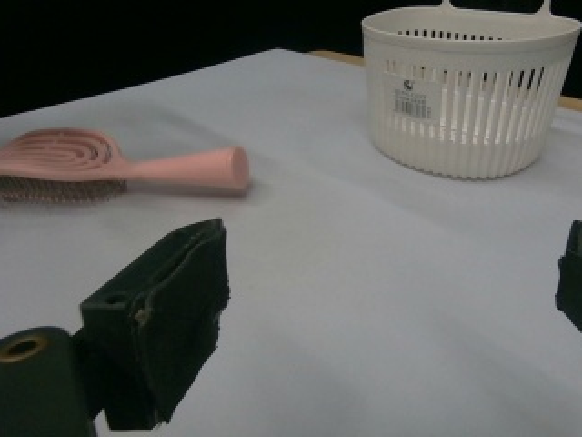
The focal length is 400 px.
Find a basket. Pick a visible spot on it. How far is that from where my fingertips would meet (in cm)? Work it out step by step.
Where the fingertips would meet: pixel (383, 241), depth ≈ 11.2 cm
Basket: pixel (466, 68), depth ≈ 24.9 cm
Ahead = object depth - fingertip depth = 24.9 - 11.2 = 13.7 cm
Right of the fingertips ≈ 6.3 cm
Down from the fingertips ≈ -10.1 cm
Total distance = √(ahead² + right² + down²) = √(13.7² + 6.3² + (-10.1)²) = 18.1 cm
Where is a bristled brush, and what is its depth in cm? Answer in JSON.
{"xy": [59, 166], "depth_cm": 28.8}
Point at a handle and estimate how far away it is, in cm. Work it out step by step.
Pixel: (215, 168)
Edge pixels: (131, 168), (248, 168)
Size in pixels = 248 - 131 = 117 px
Physical size ≈ 8.7 cm
Distance = focal length · physical size / size in pixels = 400 · 8.7 / 117 = 29.7 cm
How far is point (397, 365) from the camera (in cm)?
17.6
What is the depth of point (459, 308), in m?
0.201
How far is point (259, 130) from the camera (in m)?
0.401
